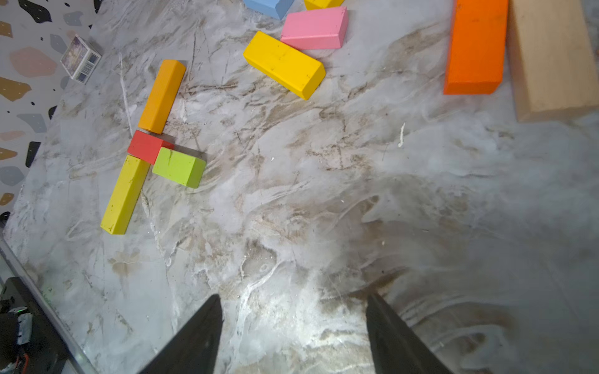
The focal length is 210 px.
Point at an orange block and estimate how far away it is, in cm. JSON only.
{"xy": [477, 45], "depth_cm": 14.0}
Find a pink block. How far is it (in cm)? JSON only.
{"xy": [313, 29], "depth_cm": 19.3}
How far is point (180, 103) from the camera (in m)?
0.269
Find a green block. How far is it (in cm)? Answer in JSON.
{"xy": [177, 166], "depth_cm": 22.5}
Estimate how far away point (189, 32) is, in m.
0.293
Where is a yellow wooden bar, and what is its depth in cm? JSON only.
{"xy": [132, 177], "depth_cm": 25.4}
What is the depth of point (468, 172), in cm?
14.0
